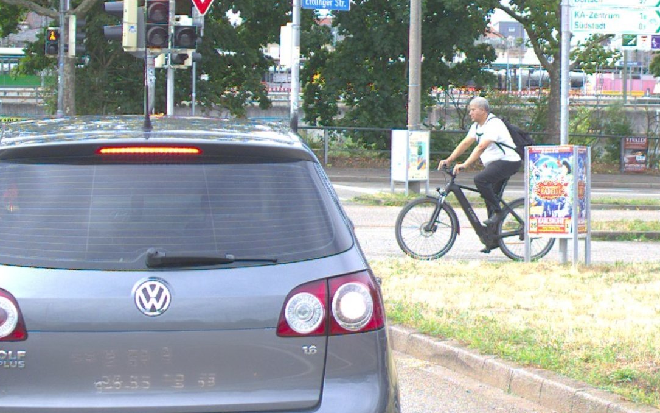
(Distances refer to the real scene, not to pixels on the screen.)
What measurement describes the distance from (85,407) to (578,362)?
5823 mm

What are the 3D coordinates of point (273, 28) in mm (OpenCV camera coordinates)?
(-1367, -4270, 50520)

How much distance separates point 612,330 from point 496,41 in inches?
1348

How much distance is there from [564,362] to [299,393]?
535cm

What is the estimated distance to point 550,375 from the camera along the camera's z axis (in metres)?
11.7

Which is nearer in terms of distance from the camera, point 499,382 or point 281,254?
point 281,254

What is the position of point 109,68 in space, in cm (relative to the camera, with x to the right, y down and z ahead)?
(-497, -309, 4726)

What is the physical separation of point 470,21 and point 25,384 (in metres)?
41.5

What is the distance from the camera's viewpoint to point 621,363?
11.8 meters

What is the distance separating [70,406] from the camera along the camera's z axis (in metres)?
6.64

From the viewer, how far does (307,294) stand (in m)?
6.77

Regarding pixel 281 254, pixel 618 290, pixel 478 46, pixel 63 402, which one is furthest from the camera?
pixel 478 46

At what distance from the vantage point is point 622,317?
49.2 ft

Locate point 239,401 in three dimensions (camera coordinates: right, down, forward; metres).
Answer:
(-0.29, 0.62, 6.68)

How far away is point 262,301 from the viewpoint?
6682 millimetres

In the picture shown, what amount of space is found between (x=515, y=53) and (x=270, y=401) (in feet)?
140

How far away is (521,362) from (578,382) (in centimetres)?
99

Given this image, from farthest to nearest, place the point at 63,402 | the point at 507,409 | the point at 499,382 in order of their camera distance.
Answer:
the point at 499,382
the point at 507,409
the point at 63,402

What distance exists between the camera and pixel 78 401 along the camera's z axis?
6.66 m

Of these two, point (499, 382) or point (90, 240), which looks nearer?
point (90, 240)

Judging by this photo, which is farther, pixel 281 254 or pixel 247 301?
pixel 281 254

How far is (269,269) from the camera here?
8072 mm

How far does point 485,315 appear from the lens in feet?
48.4
